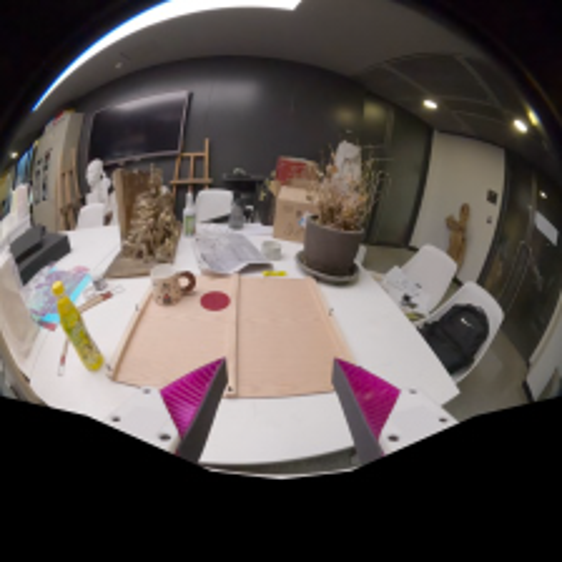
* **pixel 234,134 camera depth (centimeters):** 213.4
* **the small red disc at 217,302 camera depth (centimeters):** 63.0
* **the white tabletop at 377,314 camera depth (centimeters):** 68.3
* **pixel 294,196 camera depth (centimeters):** 104.7
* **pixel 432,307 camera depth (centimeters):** 118.7
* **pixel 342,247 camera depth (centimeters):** 75.9
